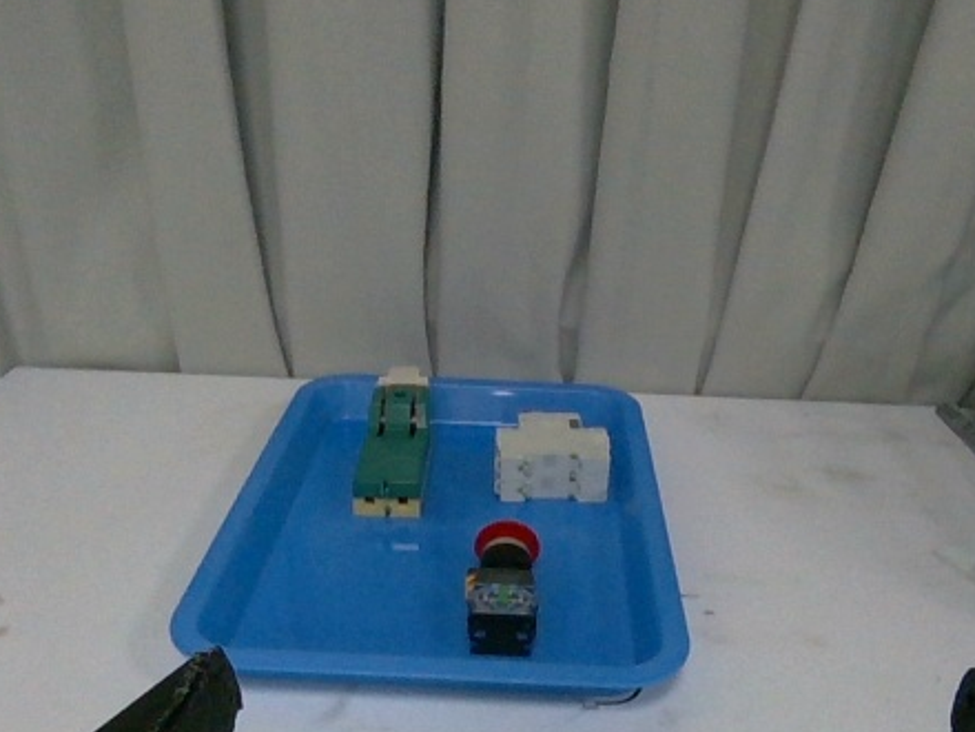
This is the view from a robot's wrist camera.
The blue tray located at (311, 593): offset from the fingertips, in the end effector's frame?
left: 11.9 cm; down: 24.9 cm; forward: 33.6 cm

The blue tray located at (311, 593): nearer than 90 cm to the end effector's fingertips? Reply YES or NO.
YES

